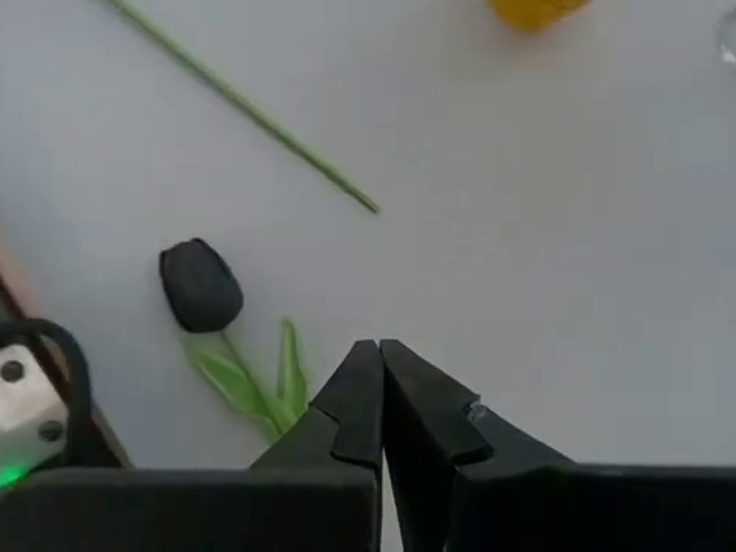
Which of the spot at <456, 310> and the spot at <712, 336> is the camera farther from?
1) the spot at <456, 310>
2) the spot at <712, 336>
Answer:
2
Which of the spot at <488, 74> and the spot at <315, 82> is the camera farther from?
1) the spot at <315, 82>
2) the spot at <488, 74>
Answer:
2
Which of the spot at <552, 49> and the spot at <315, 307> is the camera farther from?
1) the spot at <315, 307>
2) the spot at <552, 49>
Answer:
2
